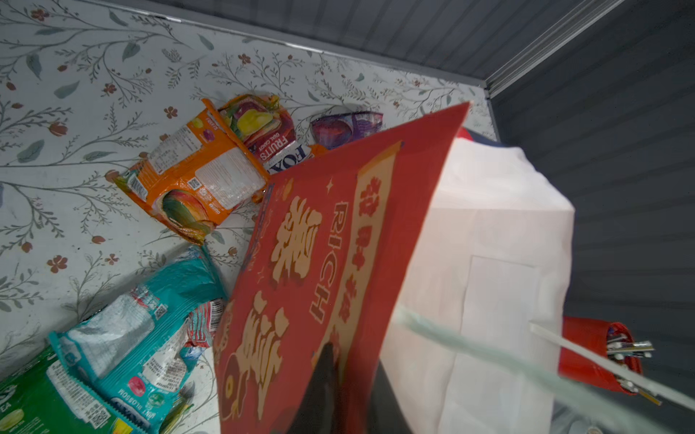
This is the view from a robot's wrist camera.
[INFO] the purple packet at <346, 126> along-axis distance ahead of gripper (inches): 14.8
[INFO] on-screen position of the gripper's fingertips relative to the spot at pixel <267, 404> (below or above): above
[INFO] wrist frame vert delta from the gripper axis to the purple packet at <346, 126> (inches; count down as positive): -1.2
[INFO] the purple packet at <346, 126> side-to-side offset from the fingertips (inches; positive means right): 0.1
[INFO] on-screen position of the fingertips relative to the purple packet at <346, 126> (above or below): below
